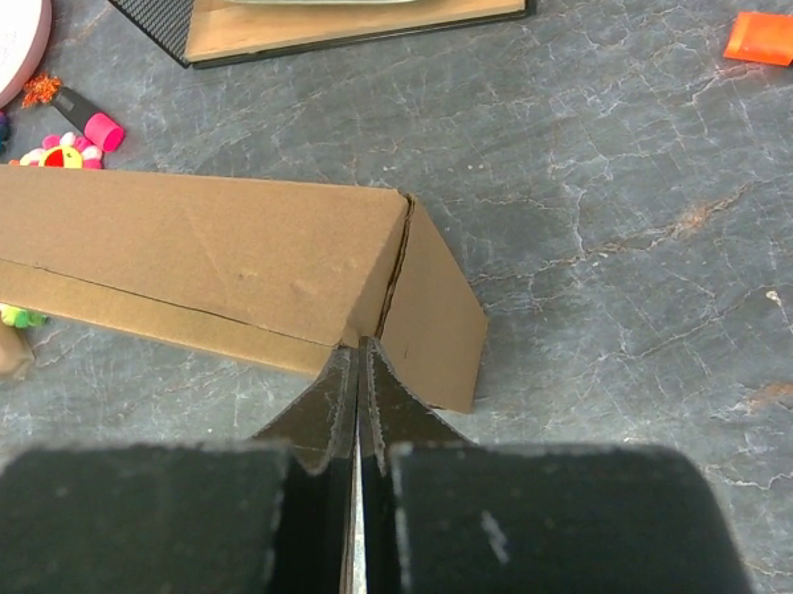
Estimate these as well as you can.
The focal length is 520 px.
**Give me the side offset to the box near x=253, y=270, measured from the fingertips.
A: right: 34mm
B: left: 34mm**
B

**Gripper needs to go left or right to reach the orange-capped highlighter near x=761, y=37?
A: right
B: left**
A

**If we only count the gripper's forward direction, how far is the orange-capped highlighter near x=761, y=37 from the fingertips?
A: 313mm
B: 203mm**
B

**how much further forward from the jaw tips to the box near x=253, y=270
Roughly is fine.**
27mm

